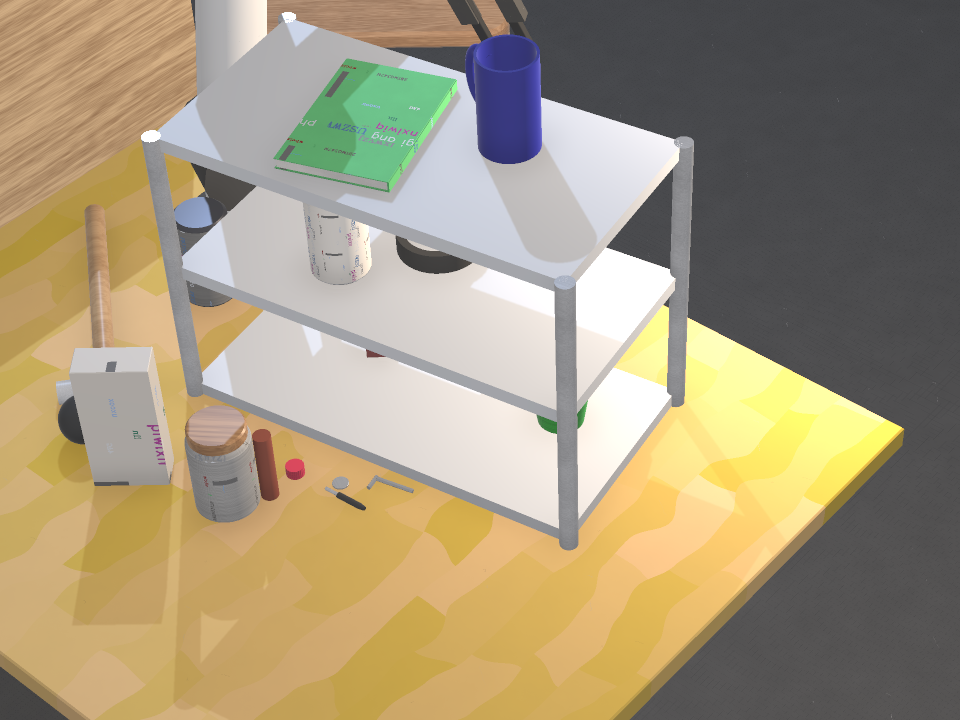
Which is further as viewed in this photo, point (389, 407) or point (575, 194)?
point (389, 407)

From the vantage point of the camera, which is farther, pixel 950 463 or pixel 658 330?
pixel 950 463

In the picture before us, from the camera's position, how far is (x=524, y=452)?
7.637ft

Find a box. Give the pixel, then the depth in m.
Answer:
(122,415), 2.263 m

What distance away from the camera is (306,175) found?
214.0cm

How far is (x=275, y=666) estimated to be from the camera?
84.31 inches

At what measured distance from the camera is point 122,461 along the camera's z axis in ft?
7.580

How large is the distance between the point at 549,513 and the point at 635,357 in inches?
10.99

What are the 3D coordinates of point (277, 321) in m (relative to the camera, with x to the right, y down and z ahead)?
(-0.238, -0.045, 2.503)

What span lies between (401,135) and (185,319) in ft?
1.193

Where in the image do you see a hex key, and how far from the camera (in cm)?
(389,483), 231.9 cm

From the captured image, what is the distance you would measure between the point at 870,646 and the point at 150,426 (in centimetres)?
118.2

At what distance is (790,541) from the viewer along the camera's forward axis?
7.352ft

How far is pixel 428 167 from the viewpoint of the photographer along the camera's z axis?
214.2 centimetres

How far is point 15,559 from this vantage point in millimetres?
2262

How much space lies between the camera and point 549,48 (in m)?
4.076

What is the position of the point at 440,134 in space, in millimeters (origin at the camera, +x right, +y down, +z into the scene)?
(-40, -231, 2182)

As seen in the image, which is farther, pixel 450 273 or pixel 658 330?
pixel 658 330

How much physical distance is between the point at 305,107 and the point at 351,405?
358mm
